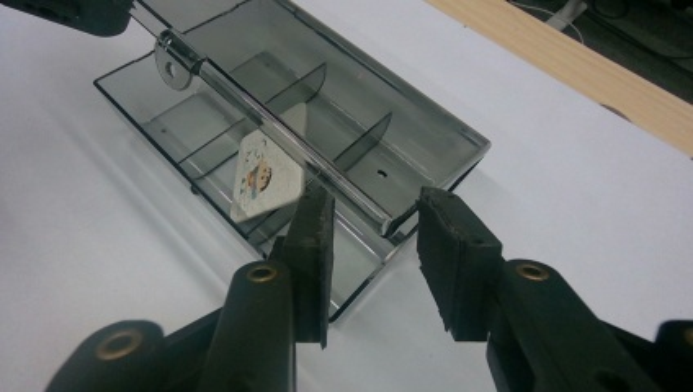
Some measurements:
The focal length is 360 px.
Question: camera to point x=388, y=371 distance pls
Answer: 18.1 cm

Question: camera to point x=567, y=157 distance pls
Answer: 25.6 cm

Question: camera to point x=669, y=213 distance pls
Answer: 24.0 cm

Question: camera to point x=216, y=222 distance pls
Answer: 20.9 cm

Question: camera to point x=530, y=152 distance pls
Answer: 25.5 cm

